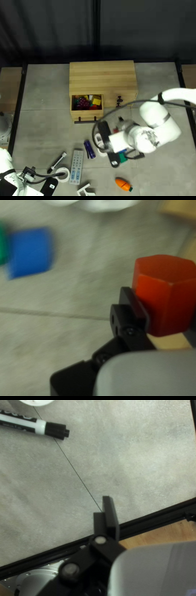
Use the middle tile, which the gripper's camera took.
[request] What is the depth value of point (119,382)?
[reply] 7.4 cm
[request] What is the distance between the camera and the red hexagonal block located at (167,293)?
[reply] 13.9 cm
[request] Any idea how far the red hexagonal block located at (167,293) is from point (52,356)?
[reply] 23.2 cm
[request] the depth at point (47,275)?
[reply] 26.2 cm
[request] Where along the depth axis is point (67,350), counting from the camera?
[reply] 33.9 cm
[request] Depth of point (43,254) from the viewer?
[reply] 21.3 cm
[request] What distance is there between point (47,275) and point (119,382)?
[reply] 20.5 cm
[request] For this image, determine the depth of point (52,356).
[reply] 32.8 cm
